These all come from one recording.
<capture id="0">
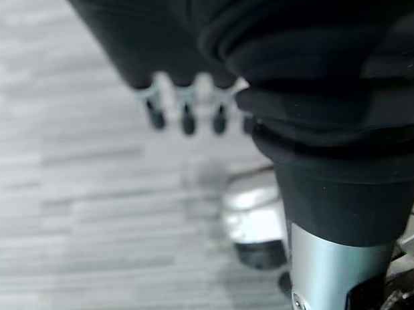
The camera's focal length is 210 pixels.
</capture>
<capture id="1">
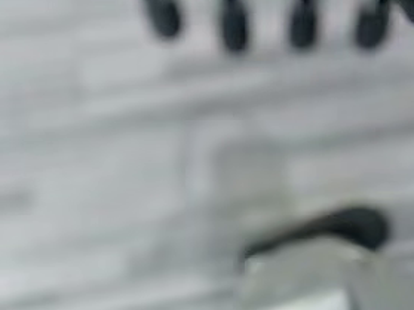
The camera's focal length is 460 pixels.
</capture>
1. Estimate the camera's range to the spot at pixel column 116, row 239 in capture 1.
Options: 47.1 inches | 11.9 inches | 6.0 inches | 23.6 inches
23.6 inches
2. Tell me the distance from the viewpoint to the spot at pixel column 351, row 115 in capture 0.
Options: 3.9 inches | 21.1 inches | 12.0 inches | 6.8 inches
3.9 inches
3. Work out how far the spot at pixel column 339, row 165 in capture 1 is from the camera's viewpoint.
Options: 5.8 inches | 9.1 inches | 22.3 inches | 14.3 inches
22.3 inches
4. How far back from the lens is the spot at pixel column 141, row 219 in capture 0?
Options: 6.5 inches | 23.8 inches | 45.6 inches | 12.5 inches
23.8 inches
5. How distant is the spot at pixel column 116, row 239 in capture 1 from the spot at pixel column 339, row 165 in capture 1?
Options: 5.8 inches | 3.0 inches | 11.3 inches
11.3 inches
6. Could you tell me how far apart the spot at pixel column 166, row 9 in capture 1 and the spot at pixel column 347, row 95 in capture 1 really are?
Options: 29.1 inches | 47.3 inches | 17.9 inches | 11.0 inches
17.9 inches
